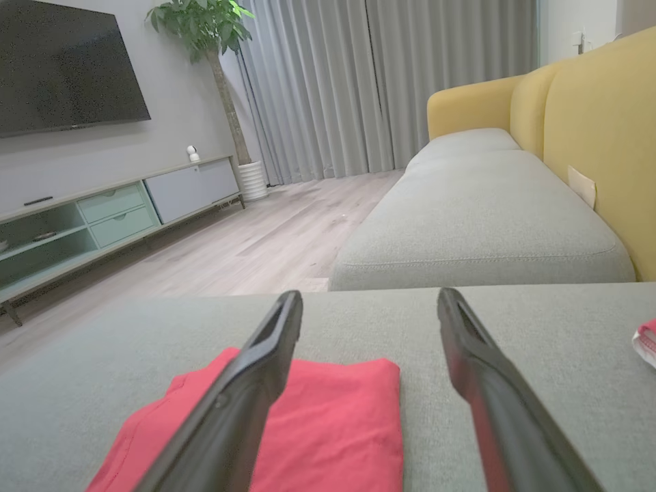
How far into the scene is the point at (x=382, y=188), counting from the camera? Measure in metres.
2.96

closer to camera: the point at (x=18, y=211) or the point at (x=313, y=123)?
point at (x=18, y=211)

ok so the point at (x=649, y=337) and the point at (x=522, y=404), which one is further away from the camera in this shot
point at (x=649, y=337)

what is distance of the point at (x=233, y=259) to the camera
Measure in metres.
1.96

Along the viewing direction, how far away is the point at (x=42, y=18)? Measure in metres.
2.10

